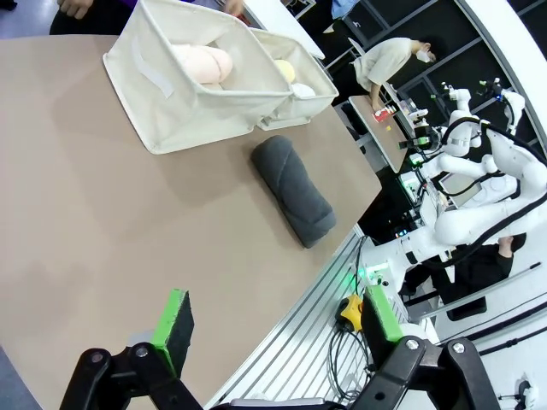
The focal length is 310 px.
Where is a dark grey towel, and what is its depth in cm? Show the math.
Position in the image: (308, 213)
Endpoints: (265, 142), (323, 236)
Size in pixels = √((323 - 265)² + (236 - 142)²) = 110 px
Real size ≈ 20.7 cm
Distance from the camera = focal length × real size / size in pixels = 310 × 20.7 / 110 = 58.3 cm
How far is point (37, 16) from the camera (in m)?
1.162
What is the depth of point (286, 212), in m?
0.587
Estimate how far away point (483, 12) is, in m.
2.843
